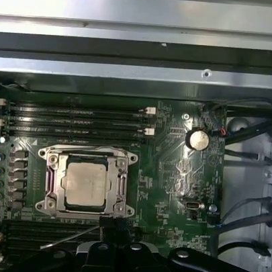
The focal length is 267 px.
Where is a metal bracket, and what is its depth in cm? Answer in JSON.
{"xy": [49, 188], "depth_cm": 27.5}
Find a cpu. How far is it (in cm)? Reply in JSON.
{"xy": [87, 185], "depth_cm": 27.1}
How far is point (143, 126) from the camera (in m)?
0.27
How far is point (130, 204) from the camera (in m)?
0.28
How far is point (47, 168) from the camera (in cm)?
27.4
